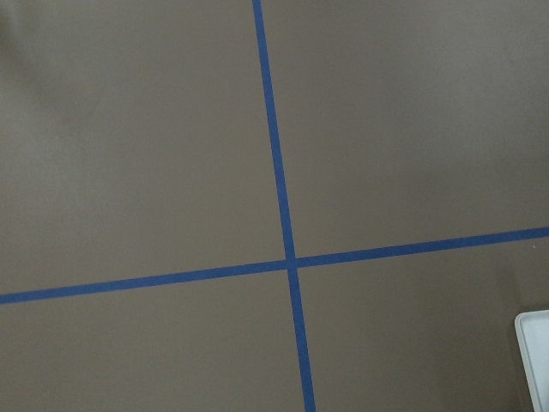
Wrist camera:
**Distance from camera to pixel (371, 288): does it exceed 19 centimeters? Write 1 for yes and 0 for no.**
1

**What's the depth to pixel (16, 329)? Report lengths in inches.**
~15.7 inches

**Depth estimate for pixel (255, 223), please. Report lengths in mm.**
~413 millimeters

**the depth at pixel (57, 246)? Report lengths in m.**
~0.416 meters

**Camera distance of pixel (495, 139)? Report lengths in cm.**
~42.4 centimeters

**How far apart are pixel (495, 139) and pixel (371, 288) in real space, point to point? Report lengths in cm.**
~20.9 centimeters

